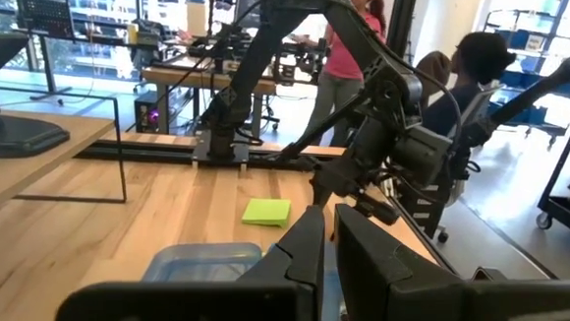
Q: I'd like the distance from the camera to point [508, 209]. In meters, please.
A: 2.61 m
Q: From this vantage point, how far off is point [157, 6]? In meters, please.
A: 3.53 m
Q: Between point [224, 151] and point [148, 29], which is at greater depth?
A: point [148, 29]
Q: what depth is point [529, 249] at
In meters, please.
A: 2.08 m
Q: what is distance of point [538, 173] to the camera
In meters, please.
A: 3.49 m
